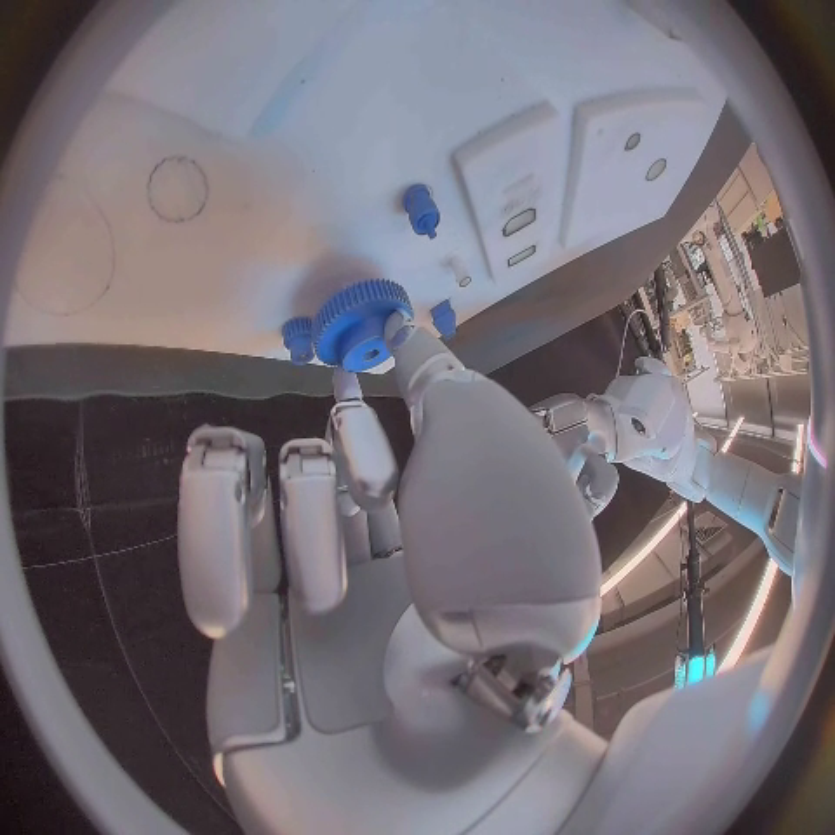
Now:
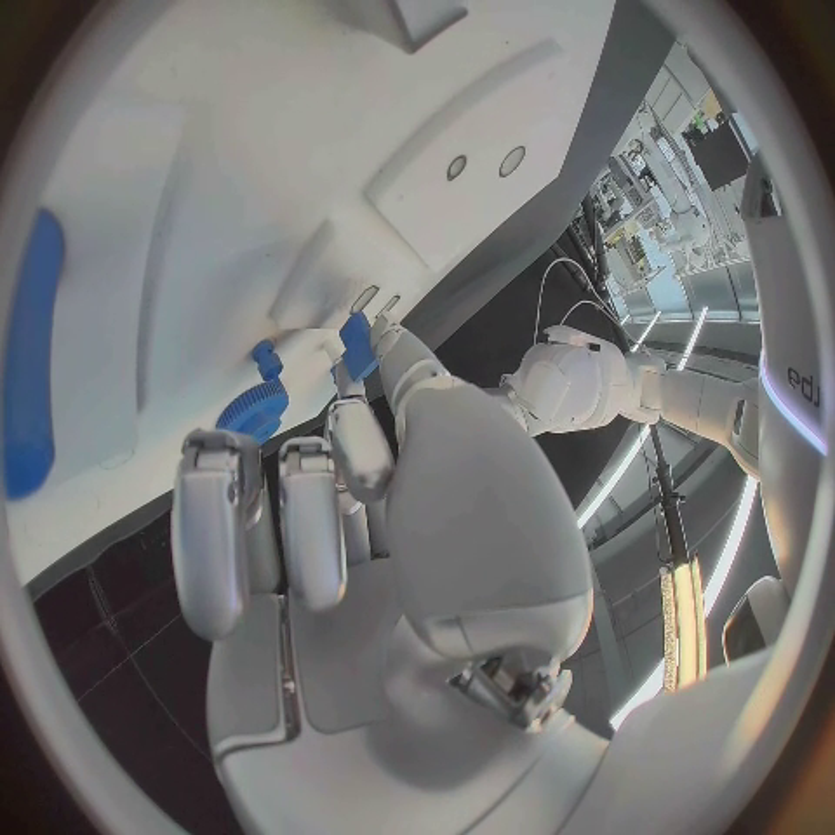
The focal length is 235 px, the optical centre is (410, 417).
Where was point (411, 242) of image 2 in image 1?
[577, 189]
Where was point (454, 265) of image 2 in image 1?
[570, 260]
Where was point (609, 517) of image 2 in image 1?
[609, 610]
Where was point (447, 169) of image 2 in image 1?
[626, 138]
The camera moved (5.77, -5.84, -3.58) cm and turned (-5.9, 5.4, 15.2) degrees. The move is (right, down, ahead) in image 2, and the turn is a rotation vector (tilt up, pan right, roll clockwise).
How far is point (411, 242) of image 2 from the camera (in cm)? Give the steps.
In image 1: (577, 189)
Lens distortion: too large to triangulate
Depth: about 12.5 cm
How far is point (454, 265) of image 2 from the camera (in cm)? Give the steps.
In image 1: (570, 260)
Lens distortion: too large to triangulate
Depth: about 21.7 cm
